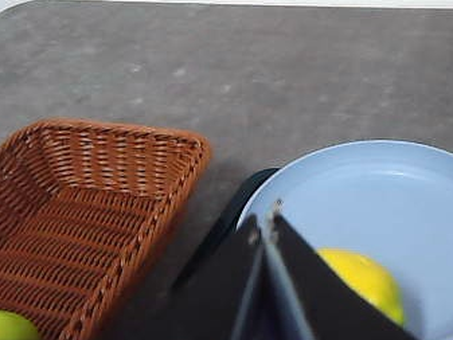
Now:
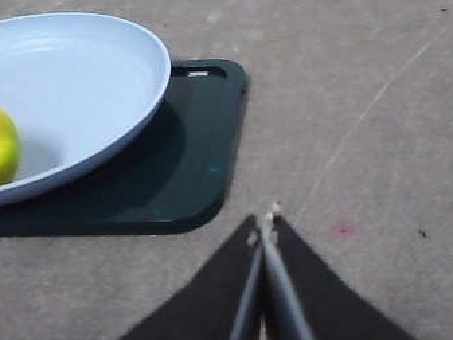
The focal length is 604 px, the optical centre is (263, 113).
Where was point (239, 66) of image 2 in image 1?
out of view
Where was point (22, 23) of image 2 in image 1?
[373, 148]
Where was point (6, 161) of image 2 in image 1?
hidden
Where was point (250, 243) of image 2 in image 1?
on the gripper
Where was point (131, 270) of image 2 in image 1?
out of view
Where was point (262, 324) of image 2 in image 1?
on the gripper
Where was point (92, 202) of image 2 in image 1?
out of view
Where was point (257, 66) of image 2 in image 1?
out of view
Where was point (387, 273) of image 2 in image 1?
out of view
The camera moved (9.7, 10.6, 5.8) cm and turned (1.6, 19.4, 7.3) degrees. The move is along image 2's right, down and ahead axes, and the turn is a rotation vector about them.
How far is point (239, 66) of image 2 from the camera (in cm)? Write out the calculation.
In image 1: out of view, so can't triangulate
Depth ≈ 41.2 cm
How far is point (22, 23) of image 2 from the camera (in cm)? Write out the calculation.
In image 1: (373, 148)
Lens distortion: small
With the camera's turn undone = (373, 148) rotated by (-1.6, -19.4, -7.3) degrees = (172, 164)
Disparity in x = 172 − 22 = 150 px
Pixels from centre = 172 − 263 = -91 px
Depth = (focal length × move right − pixels from centre × move ahead) / disparity = (604 × 9.7 − (-91) × 5.8) / 150 = (5858.8 − (-527.8)) / 150 = 6386.6 / 150 = 42.6 cm
